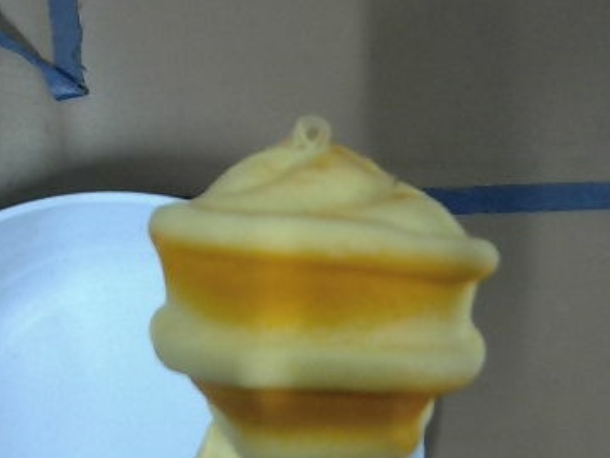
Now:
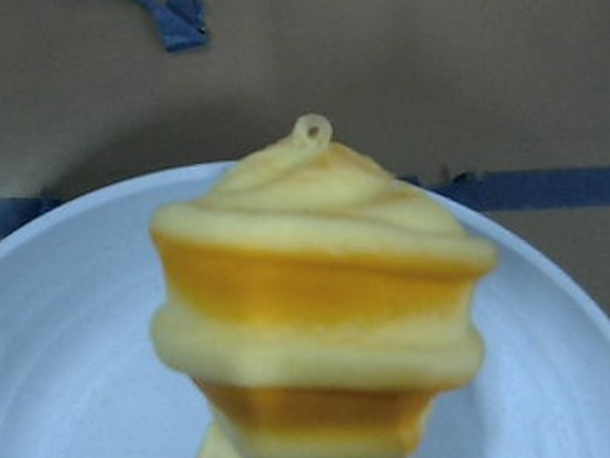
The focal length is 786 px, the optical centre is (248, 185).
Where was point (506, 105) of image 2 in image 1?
hidden
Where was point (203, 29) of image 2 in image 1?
[83, 85]
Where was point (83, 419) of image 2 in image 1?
[1, 367]
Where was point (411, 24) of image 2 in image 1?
[237, 84]
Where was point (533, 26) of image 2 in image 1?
[326, 87]
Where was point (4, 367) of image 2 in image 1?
out of view
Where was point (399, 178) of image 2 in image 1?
hidden
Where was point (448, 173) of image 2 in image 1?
hidden
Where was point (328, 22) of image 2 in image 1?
[176, 82]
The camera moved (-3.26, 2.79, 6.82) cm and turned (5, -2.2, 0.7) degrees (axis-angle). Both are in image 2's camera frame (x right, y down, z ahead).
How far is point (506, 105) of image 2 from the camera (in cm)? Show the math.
Same point in image 1: hidden, so can't triangulate
Depth ≈ 19.0 cm
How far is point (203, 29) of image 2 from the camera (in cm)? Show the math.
Same point in image 1: (83, 85)
Lens distortion: small
With the camera's turn undone = (83, 85) rotated by (-5, 2.2, -0.7) degrees = (115, 156)
Parallax in y = 156 − 29 = 127 px
Pixels from centre = 156 − 185 = -29 px
Depth = (focal length × move down − pixels from centre × move ahead) / parallax = (786 × 2.79 − (-29) × 6.82) / 127 = (2192.94 − (-197.78)) / 127 = 2390.72 / 127 = 18.8 cm
